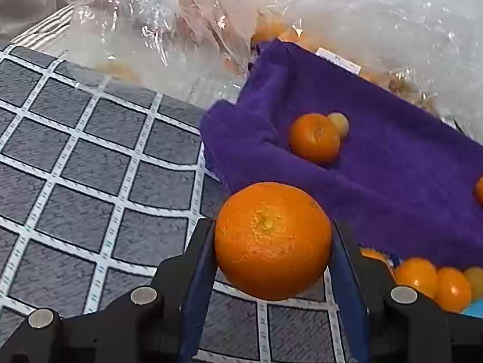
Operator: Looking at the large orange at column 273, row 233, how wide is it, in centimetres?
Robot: 3.6 cm.
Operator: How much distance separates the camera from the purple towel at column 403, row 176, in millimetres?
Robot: 317 mm.
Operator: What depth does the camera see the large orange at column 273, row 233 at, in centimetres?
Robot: 10.1 cm.
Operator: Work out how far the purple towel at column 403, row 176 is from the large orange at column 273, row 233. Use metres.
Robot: 0.250 m.
